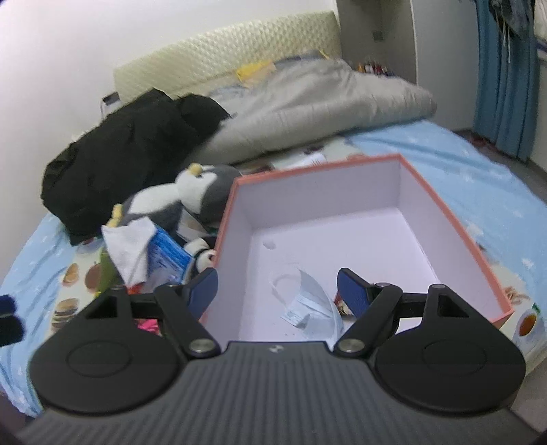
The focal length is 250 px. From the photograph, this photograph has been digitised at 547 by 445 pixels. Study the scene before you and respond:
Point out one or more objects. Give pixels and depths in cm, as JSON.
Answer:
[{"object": "orange box", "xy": [454, 223], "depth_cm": 25.7}, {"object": "blue face mask", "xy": [313, 303], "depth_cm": 32.8}]

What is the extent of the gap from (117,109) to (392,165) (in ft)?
2.991

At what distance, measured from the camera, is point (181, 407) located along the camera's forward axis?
3.5cm

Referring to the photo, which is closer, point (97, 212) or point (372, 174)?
point (372, 174)

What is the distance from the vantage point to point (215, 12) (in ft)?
4.665

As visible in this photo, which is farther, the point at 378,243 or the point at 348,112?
the point at 348,112

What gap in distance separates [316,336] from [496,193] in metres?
0.517

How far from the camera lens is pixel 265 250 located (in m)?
0.453

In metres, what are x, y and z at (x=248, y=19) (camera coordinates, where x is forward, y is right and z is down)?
(1.490, -0.222, -1.442)

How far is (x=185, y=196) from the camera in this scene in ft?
1.602

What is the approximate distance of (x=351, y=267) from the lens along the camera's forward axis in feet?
1.255

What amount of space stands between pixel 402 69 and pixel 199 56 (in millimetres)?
1519

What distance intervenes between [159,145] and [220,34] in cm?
144.8

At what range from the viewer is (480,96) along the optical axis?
1448mm

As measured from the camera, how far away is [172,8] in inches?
52.68

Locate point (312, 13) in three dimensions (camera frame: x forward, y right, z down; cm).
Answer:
(144.6, 25.4, -147.2)

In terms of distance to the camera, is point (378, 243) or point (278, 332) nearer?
point (278, 332)

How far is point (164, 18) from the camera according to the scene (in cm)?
137.4
